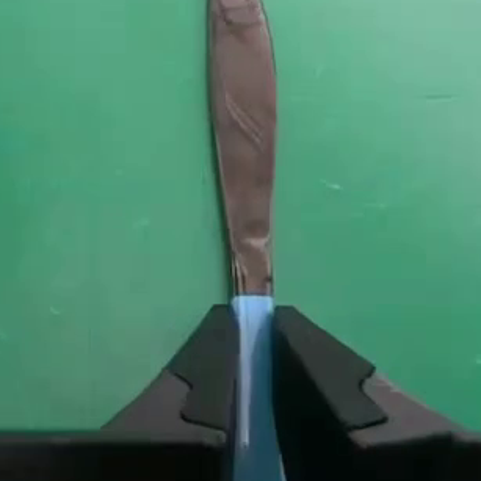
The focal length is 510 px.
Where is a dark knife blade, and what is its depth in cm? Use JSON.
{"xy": [240, 52], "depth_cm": 12.4}
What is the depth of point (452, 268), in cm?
11.4
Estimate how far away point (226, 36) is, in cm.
12.5
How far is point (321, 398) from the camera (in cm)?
6.7
